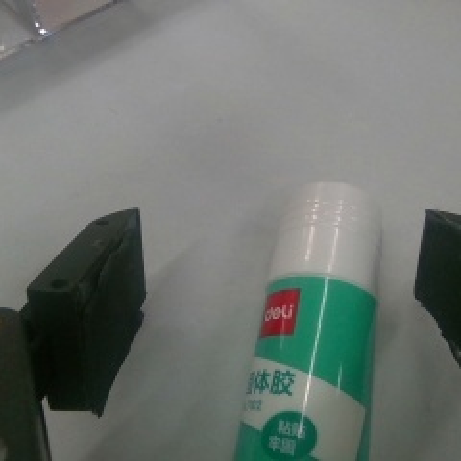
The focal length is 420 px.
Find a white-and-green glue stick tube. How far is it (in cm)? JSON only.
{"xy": [308, 404], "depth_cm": 7.5}
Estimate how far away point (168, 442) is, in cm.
9.2
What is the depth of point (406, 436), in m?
0.094
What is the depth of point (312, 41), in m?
0.168
